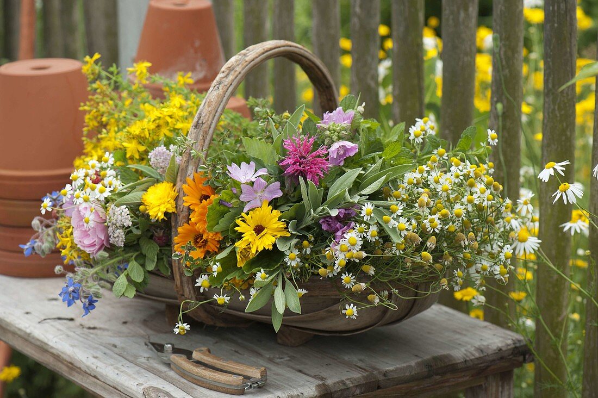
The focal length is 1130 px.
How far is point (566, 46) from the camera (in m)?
1.66
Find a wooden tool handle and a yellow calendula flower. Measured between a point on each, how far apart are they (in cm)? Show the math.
Wooden tool handle: at (207, 375), depth ≈ 148.7 cm
Yellow calendula flower: at (261, 228), depth ≈ 143.5 cm
Offset across the image ≈ 20.8 cm
Depth offset = 148.7 - 143.5 = 5.2 cm
Straight-line distance = √(offset across the image² + depth offset²) = √(20.8² + 5.2²) = 21.4 cm
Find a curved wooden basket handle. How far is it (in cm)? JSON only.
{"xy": [219, 106], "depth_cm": 152.5}
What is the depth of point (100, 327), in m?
1.70
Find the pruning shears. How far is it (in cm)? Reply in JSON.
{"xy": [210, 368], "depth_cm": 151.0}
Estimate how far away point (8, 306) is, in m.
1.77
